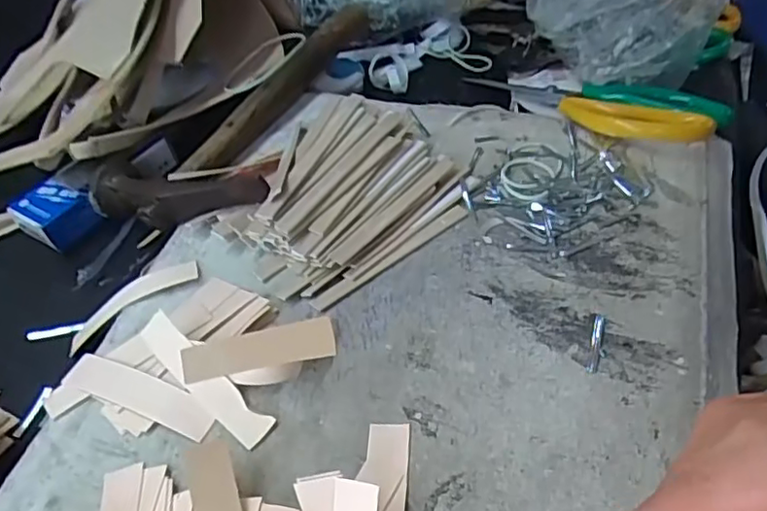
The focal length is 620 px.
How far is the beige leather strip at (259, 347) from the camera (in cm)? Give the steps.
Edge pixels: (181, 365), (334, 334)
True size across the view ≈ 7.1 cm
Apparent size = sqrt((334 - 181)^2 + (365 - 334)^2) = 156 px
Depth = focal length * true size / apparent size = 620 * 7.1 / 156 = 28.2 cm
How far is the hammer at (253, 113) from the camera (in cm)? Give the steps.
Edge pixels: (92, 199), (370, 19)
True size across the view ≈ 22.4 cm
Apparent size = sqrt((370 - 92)^2 + (199 - 19)^2) = 331 px
Depth = focal length * true size / apparent size = 620 * 22.4 / 331 = 42.0 cm
